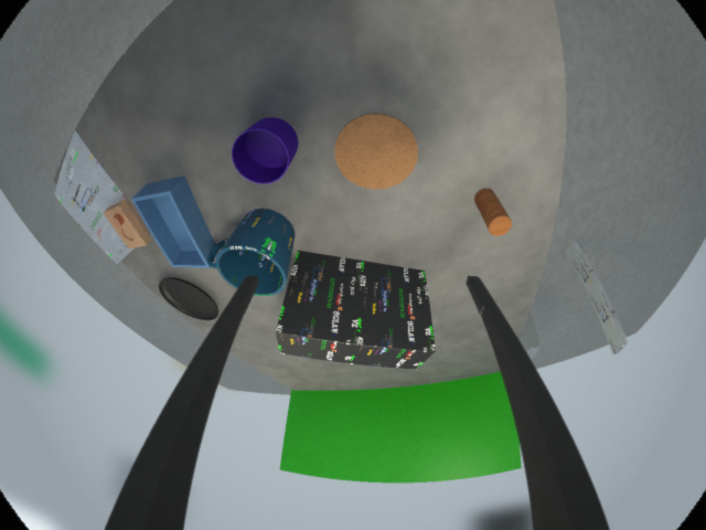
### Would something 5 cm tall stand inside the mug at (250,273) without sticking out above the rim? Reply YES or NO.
YES

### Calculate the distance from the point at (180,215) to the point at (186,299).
roughly 32 cm

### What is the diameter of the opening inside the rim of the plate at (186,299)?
roughly 15 cm

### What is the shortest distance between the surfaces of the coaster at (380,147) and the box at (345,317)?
roughly 13 cm

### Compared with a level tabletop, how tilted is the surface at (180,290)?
roughly 1 degree

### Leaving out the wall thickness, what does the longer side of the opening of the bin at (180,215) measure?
roughly 14 cm

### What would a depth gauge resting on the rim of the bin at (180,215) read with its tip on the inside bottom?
roughly 3 cm

